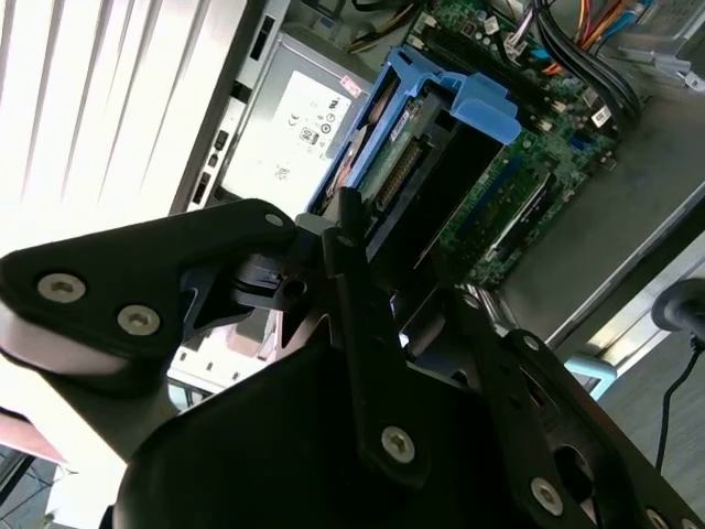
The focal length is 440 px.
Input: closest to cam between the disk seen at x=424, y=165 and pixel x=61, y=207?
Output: the disk seen at x=424, y=165
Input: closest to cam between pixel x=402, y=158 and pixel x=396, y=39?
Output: pixel x=402, y=158
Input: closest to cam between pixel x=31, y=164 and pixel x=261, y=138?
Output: pixel x=261, y=138
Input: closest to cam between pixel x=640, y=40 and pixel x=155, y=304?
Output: pixel x=155, y=304
